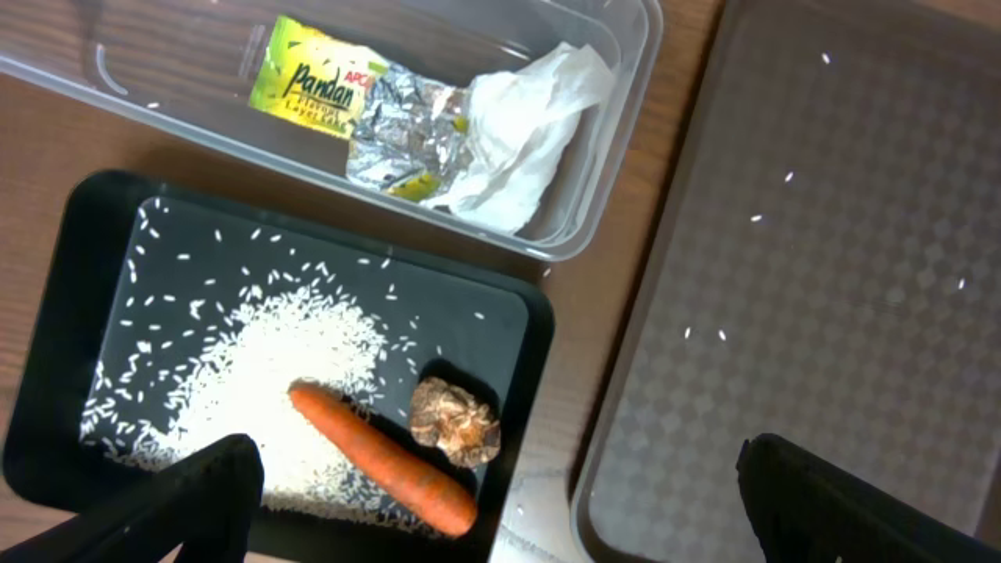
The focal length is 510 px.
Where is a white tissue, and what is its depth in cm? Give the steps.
Pixel: (529, 102)
Endpoints: (459, 216), (567, 44)
Span in the image = √((567 - 459)² + (216 - 44)²) = 203 px
True span ≈ 11.5 cm
Depth = focal length × true span / span in the image = 510 × 11.5 / 203 = 28.9 cm
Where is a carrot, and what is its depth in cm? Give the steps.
Pixel: (415, 484)
Endpoints: (290, 394), (472, 524)
Span in the image = √((472 - 290)² + (524 - 394)²) = 224 px
True span ≈ 13.5 cm
Depth = focal length × true span / span in the image = 510 × 13.5 / 224 = 30.7 cm
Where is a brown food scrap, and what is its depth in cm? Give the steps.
Pixel: (454, 423)
Endpoints: (413, 399), (498, 451)
Span in the image = √((498 - 413)² + (451 - 399)²) = 100 px
True span ≈ 6.1 cm
Depth = focal length × true span / span in the image = 510 × 6.1 / 100 = 31.1 cm
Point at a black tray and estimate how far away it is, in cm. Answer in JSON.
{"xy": [60, 474], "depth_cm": 29.3}
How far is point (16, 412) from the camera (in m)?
0.274
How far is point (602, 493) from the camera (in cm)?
33.3
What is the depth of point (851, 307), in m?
0.337
